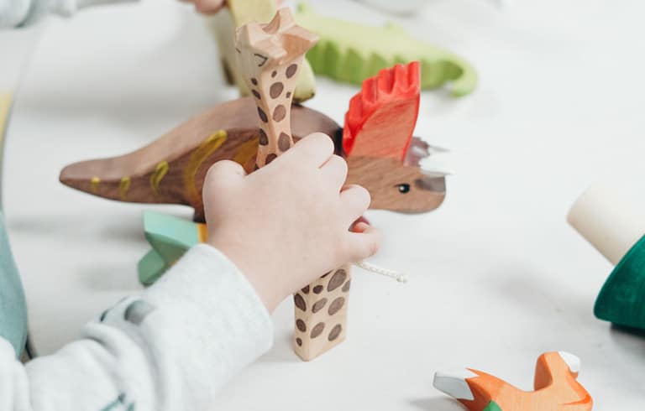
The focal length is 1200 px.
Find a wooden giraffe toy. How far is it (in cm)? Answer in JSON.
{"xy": [274, 106], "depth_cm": 55.1}
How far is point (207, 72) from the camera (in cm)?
80.2
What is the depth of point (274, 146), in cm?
56.2
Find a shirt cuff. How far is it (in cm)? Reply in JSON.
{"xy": [211, 313], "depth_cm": 51.5}
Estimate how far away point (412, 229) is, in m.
0.693
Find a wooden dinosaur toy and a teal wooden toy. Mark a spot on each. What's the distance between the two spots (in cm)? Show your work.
Wooden dinosaur toy: pixel (238, 143), depth ≈ 61.8 cm
Teal wooden toy: pixel (166, 243), depth ≈ 63.3 cm
Gap across the image ≈ 6.5 cm
Depth gap = 63.3 − 61.8 = 1.5 cm
Distance = √(gap across the image² + depth gap²) = √(6.5² + 1.5²) = 6.7 cm
